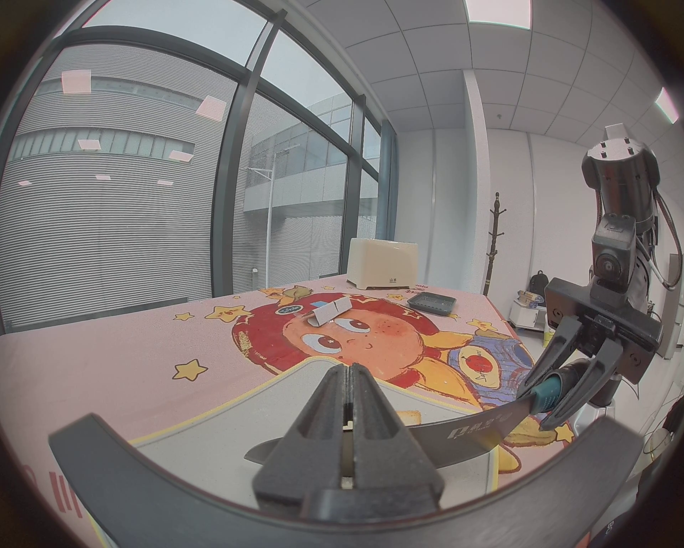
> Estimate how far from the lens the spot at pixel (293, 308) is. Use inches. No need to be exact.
14
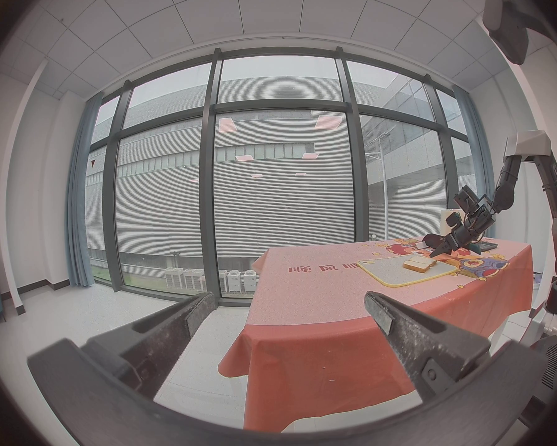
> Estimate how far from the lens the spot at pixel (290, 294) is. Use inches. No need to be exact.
13
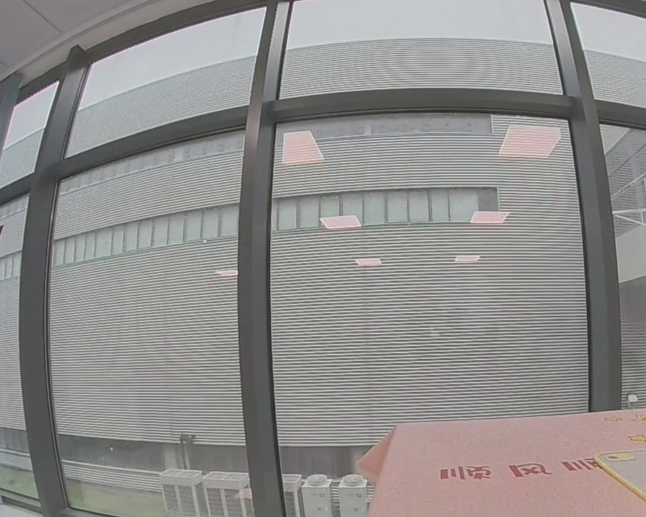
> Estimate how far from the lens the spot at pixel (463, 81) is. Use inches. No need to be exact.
65
